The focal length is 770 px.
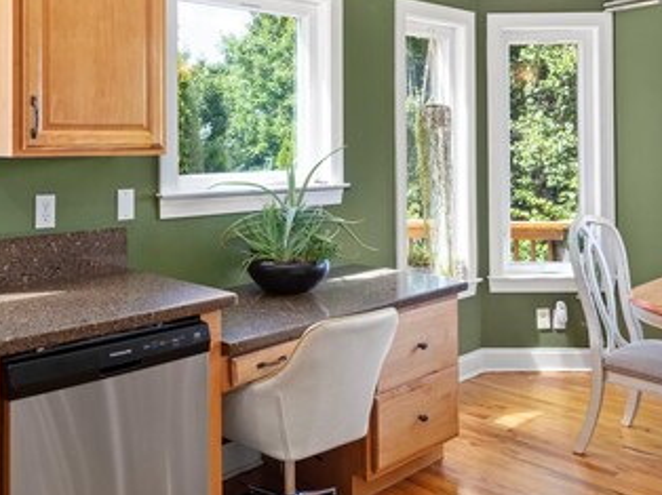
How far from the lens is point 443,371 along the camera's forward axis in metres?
3.28

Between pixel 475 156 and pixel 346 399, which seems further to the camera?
pixel 475 156

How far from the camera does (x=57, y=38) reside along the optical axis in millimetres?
2261

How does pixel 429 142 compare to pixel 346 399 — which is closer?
pixel 346 399

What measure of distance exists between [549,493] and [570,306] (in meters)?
1.72

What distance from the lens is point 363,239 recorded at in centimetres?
385

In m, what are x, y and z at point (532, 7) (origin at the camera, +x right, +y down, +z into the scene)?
(1.18, -1.41, 4.43)

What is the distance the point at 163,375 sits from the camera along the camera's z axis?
2170 mm

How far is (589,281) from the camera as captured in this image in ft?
11.7

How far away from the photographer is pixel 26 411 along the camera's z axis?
1.89 m

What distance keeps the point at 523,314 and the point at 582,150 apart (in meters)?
1.03

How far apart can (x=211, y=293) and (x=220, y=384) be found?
28 centimetres

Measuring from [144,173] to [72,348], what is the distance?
102cm

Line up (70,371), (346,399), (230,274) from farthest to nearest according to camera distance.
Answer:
(230,274) → (346,399) → (70,371)

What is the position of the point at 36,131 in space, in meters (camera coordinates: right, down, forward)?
(-0.88, -0.35, 2.25)

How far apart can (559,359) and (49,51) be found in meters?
3.48

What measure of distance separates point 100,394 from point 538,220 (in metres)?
3.27

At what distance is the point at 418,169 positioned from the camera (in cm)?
423

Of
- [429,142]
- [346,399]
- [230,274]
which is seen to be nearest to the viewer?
[346,399]

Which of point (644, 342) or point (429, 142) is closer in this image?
point (644, 342)

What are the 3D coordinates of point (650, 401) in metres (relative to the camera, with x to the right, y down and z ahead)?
(1.63, 0.77, 4.18)

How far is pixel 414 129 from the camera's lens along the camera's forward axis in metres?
4.21

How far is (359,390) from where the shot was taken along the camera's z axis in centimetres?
254
